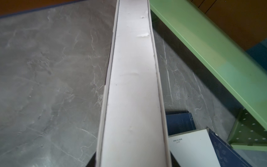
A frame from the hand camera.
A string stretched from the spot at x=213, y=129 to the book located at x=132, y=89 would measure 38.5 cm.
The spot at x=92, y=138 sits 23.7 cm from the camera.
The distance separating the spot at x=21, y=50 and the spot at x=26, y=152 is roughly 23.2 cm.
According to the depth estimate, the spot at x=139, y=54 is 9.7 cm from the camera.
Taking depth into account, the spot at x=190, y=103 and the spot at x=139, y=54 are 32.6 cm apart.
